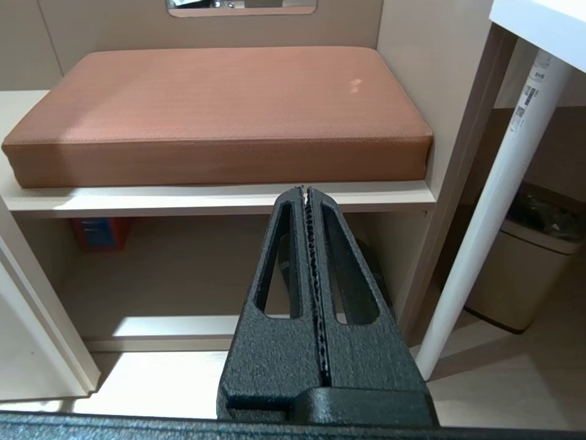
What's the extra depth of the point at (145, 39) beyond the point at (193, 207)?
roughly 29.6 cm
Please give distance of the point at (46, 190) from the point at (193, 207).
roughly 26.1 cm
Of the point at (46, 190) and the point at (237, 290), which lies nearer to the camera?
the point at (46, 190)
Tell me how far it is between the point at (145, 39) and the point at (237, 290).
roughly 64.2 cm
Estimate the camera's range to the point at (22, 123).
roughly 62.4 cm
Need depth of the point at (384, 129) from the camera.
roughly 62.8 cm
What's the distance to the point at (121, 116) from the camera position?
roughly 63.9 cm
